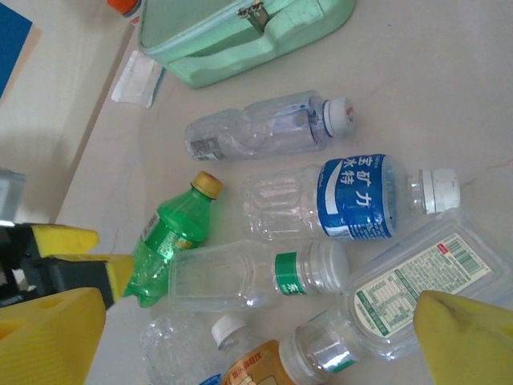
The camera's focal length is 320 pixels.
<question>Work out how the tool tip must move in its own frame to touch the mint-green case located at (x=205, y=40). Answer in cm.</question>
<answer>5.8cm left, 6.7cm up, 30.5cm forward</answer>
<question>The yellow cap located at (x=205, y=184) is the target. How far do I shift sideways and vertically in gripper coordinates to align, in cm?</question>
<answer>5.4cm left, 6.6cm down</answer>
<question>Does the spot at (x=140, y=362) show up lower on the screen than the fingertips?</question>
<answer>yes</answer>
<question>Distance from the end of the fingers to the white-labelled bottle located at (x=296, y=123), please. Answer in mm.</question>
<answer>~207mm</answer>
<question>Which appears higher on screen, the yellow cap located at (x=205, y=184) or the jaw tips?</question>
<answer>the yellow cap located at (x=205, y=184)</answer>
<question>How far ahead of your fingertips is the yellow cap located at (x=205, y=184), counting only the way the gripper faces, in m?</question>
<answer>~0.224m</answer>
